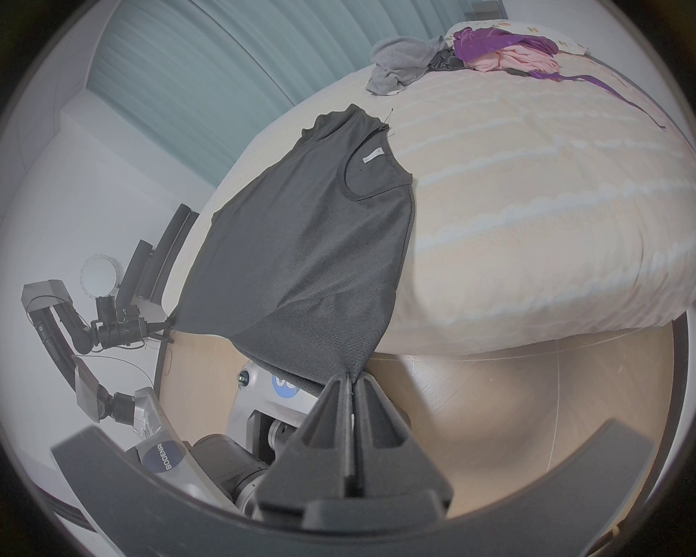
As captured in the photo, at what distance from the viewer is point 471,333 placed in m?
0.152

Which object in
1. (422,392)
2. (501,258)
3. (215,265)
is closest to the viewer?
(501,258)

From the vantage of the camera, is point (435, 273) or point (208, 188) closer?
point (435, 273)

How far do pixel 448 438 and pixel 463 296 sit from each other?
47.7 centimetres

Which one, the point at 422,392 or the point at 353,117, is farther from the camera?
the point at 422,392

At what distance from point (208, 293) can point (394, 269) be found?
36.1 cm

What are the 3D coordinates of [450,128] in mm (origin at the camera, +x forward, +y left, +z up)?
(194, -139, 205)

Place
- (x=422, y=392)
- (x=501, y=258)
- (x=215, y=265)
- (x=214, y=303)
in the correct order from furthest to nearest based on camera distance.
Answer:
(x=422, y=392) → (x=215, y=265) → (x=214, y=303) → (x=501, y=258)

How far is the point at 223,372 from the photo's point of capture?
35.57 inches

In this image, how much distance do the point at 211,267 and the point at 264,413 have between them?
36.6 centimetres

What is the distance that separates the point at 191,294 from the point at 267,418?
368mm

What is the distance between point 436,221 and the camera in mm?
155

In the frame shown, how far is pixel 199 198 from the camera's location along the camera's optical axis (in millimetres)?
1927

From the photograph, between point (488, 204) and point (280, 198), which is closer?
point (488, 204)

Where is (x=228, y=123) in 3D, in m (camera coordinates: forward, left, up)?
(1.322, 1.192, 1.546)

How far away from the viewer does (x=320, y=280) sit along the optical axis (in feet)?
0.598

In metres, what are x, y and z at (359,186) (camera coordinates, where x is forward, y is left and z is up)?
(0.215, -0.014, 0.113)

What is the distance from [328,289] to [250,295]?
0.140m

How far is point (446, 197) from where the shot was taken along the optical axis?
159 millimetres

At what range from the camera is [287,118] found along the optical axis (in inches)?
32.48

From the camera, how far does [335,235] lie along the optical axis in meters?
0.197

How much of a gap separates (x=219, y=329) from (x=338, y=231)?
0.243 m

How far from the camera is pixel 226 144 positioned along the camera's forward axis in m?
1.548
